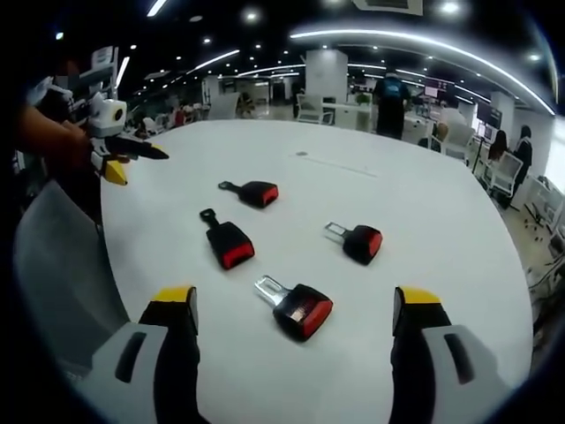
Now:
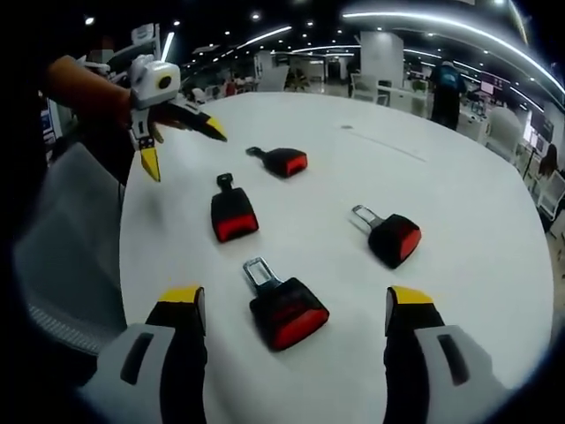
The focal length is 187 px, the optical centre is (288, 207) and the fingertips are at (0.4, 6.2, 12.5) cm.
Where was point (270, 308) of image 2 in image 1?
[291, 309]
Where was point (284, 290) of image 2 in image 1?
[296, 294]
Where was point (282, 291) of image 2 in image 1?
[295, 295]
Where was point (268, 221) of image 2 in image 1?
[260, 246]
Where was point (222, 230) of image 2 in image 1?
[227, 260]
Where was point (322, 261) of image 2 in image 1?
[313, 270]
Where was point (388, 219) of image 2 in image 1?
[355, 229]
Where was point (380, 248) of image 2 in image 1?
[353, 252]
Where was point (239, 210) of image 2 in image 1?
[237, 241]
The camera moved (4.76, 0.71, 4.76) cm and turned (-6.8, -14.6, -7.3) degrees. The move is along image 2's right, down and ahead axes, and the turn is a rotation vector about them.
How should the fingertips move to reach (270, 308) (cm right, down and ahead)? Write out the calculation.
In image 1: (291, 309)
Lens distortion: large, but it mostly cancels out here
Corrected for the turn = (291, 309) rotated by (6.8, 14.6, 7.3) degrees = (327, 287)
Parallax in x = 327 − 270 = 57 px
Pixels from centre = 327 − 288 = 39 px
Depth = (focal length × move right − pixels from centre × move ahead) / parallax = (187 × 4.76 − 39 × 4.76) / 57 = (890.12 − 185.64) / 57 = 704.48 / 57 = 12.4 cm
Right of the camera ≈ -1.3 cm
Down from the camera ≈ 7.5 cm
From the fingertips = (right, down, depth) − fingertips = (-1.3, 7.5, 12.4) − (0.4, 6.2, 12.5) = (-1.7, 1.3, -0.1) cm
Between the fingers? maybe
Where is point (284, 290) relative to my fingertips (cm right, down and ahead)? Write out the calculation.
In image 1: (296, 294)
Lens distortion: small
Corrected for the turn = (296, 294) rotated by (6.8, 14.6, 7.3) degrees = (334, 274)
Parallax in x = 334 − 284 = 50 px
Pixels from centre = 334 − 288 = 46 px
Depth = (focal length × move right − pixels from centre × move ahead) / parallax = (187 × 4.76 − 46 × 4.76) / 50 = (890.12 − 218.96) / 50 = 671.16 / 50 = 13.4 cm
Right of the camera ≈ -0.3 cm
Down from the camera ≈ 6.4 cm
From the fingertips = (right, down, depth) − fingertips = (-0.3, 6.4, 13.4) − (0.4, 6.2, 12.5) = (-0.7, 0.2, 0.9) cm
Between the fingers? maybe
